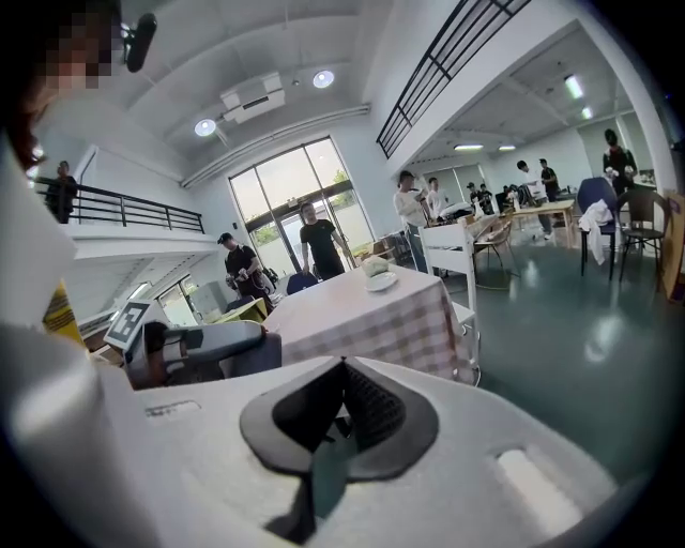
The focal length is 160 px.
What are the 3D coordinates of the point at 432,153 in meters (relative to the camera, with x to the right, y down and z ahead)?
(2.444, -3.348, 3.526)

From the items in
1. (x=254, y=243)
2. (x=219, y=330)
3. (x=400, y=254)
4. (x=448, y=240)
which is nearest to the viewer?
(x=219, y=330)

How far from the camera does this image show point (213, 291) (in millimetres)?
3937

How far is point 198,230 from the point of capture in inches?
147.76

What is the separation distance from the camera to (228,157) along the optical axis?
11.139 ft

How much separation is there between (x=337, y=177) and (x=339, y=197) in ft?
2.102

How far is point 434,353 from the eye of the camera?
1.431ft

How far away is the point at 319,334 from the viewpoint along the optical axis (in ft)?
1.360

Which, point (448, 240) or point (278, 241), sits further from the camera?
point (278, 241)

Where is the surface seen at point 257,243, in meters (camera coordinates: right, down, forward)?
(-2.586, -0.929, 4.436)

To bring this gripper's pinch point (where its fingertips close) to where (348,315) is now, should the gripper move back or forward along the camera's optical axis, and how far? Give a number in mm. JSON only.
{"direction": "forward", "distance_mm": 337}

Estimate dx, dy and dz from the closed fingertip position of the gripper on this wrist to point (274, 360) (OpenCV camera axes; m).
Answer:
(-0.064, 0.034, 0.039)

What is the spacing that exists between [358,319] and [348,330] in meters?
0.039

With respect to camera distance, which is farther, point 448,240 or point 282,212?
point 282,212

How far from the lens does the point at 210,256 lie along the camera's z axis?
4.099 m

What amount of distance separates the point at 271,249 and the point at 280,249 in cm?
29.4

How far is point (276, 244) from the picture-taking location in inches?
177.66

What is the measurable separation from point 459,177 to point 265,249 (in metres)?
6.398

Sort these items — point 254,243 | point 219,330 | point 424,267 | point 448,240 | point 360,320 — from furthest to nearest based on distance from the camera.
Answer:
point 254,243, point 424,267, point 448,240, point 360,320, point 219,330

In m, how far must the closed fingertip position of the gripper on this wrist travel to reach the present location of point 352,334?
0.330

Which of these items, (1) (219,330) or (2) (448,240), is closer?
(1) (219,330)

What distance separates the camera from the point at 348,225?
4864 mm

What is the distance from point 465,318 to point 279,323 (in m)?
0.802

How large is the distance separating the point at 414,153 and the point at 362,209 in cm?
213.1

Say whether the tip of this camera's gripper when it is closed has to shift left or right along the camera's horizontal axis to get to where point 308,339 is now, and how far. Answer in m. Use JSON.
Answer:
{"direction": "left", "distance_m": 0.089}

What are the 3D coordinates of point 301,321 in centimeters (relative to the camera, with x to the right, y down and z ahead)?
(-14.8, 16.1, 53.3)

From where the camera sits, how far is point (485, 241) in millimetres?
1272
